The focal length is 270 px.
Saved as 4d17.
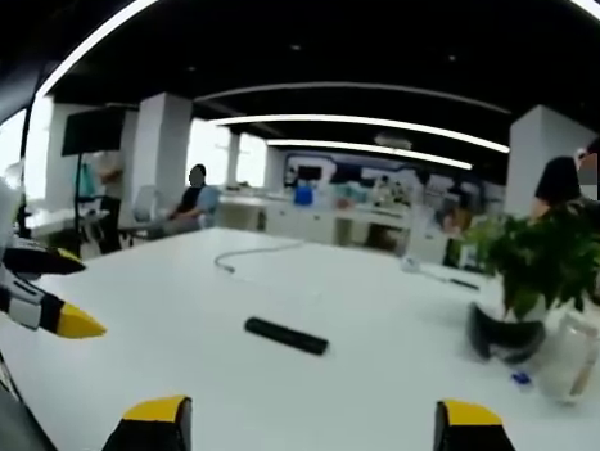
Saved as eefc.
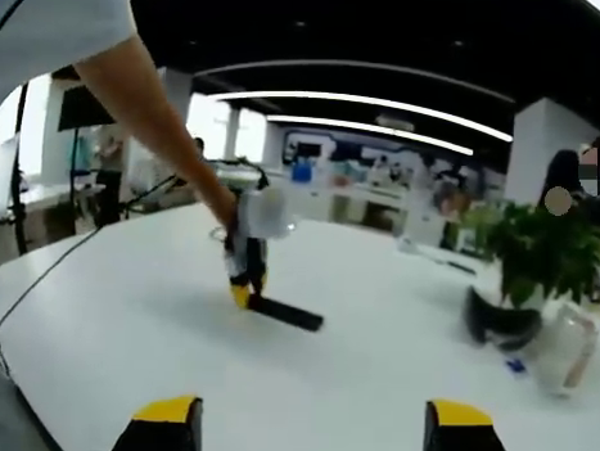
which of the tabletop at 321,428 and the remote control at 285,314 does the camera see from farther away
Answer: the remote control
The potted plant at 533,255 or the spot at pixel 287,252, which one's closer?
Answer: the potted plant at 533,255
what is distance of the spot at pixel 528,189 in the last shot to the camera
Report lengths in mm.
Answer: approx. 2156 millimetres
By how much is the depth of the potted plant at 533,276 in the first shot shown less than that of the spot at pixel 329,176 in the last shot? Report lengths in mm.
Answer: 3076 millimetres
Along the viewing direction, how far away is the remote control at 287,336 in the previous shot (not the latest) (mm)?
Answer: approx. 418 millimetres
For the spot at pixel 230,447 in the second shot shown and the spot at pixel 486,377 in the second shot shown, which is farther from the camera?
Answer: the spot at pixel 486,377 in the second shot shown
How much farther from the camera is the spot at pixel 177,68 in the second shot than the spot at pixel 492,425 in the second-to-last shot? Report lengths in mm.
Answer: 3315 millimetres
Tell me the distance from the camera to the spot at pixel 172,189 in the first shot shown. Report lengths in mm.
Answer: approx. 3875 millimetres
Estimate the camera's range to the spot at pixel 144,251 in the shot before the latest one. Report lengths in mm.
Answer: approx. 874 millimetres
